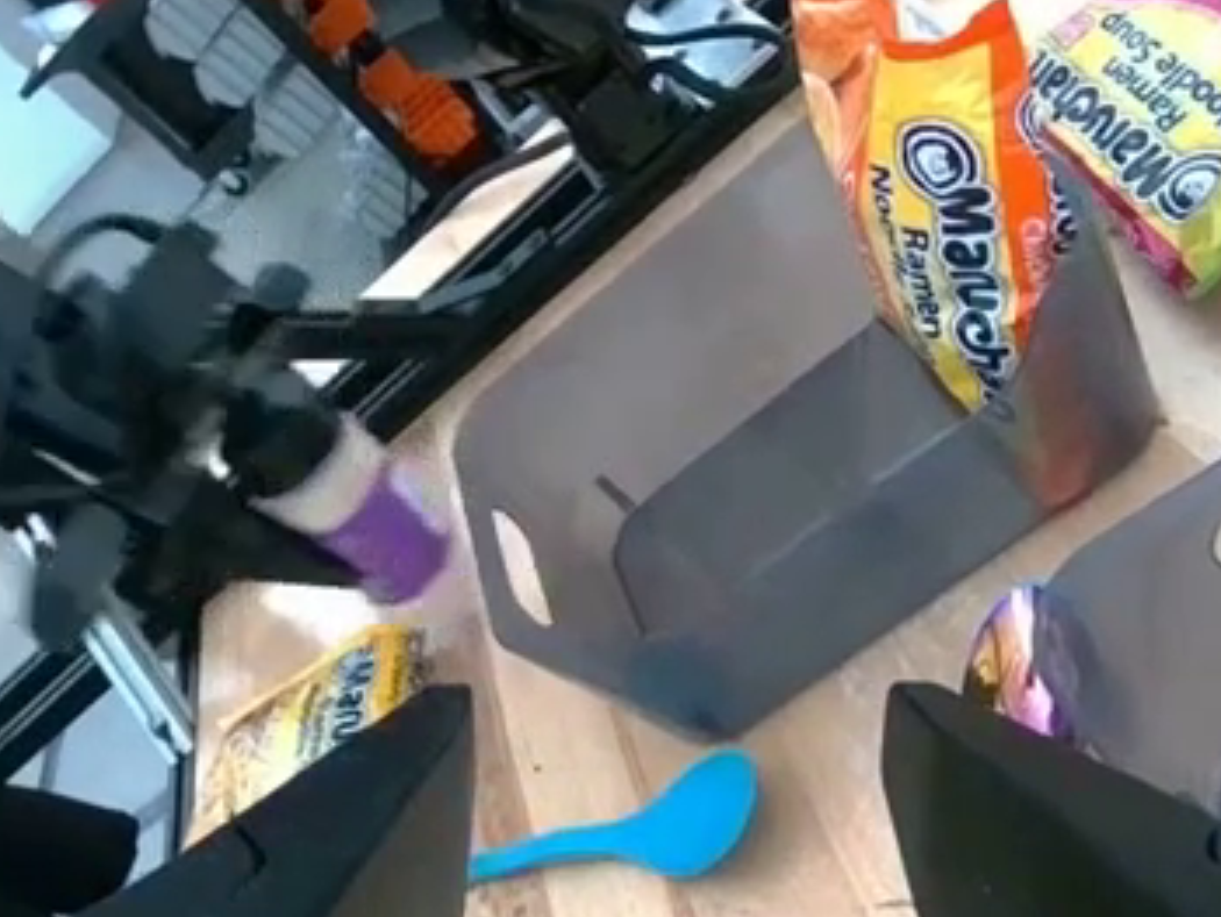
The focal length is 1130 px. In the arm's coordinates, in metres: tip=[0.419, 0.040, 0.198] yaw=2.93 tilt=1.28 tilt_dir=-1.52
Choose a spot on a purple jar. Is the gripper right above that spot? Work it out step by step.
Purple jar: pixel (378, 542)
Going straight down, the gripper lands: below the picture
Offset right in the picture ≈ -0.209 m
Offset up in the picture ≈ 0.260 m
Picture right, in the arm's axes = (cos(yaw), sin(yaw)) = (cos(2.93), sin(2.93)) = (-0.978, 0.210)
Picture up, in the arm's axes = (-sin(yaw), cos(yaw)) = (-0.210, -0.978)
Move = offset right * picture right + offset up * picture up = -0.209 * (-0.978, 0.210) + 0.260 * (-0.210, -0.978) = (0.150, -0.298) m
Goal = tip + move = (0.419, 0.040) + (0.150, -0.298) = (0.569, -0.258) m
Distance to move = sqrt(0.150^2 + (-0.298)^2) = 0.334 m
Lined up (within 0.02 m)? 0.334 >= 0.02, so no
